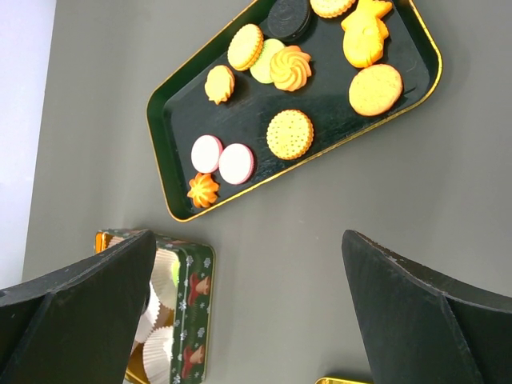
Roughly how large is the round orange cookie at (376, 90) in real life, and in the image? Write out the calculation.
Actual size: about 4.1 cm
Opposite edges: (365, 68), (386, 111)
Size in pixels = sqrt((386 - 365)^2 + (111 - 68)^2) = 48 px
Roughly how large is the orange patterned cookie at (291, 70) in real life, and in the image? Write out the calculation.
Actual size: about 4.2 cm
Opposite edges: (291, 46), (291, 90)
Size in pixels = 90 - 46 = 44 px
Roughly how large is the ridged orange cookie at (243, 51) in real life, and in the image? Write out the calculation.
Actual size: about 4.8 cm
Opposite edges: (235, 68), (256, 25)
Size in pixels = sqrt((256 - 235)^2 + (68 - 25)^2) = 48 px
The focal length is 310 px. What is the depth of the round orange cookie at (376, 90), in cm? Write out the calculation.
Distance = focal length * actual size / size in pixels = 310 * 4.1 / 48 = 26.5 cm
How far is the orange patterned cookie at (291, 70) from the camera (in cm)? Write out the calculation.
Distance = focal length * actual size / size in pixels = 310 * 4.2 / 44 = 29.6 cm
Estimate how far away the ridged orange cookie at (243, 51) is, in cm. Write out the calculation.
Distance = focal length * actual size / size in pixels = 310 * 4.8 / 48 = 31.0 cm
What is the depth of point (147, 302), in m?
0.390
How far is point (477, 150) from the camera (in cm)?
22.9
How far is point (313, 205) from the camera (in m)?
0.302
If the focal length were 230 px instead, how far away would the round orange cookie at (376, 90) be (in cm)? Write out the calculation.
Distance = focal length * actual size / size in pixels = 230 * 4.1 / 48 = 19.6 cm
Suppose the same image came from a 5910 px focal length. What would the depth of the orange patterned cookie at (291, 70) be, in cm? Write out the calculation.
Distance = focal length * actual size / size in pixels = 5910 * 4.2 / 44 = 564.1 cm
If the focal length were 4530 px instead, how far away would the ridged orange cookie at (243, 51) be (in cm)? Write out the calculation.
Distance = focal length * actual size / size in pixels = 4530 * 4.8 / 48 = 453.0 cm
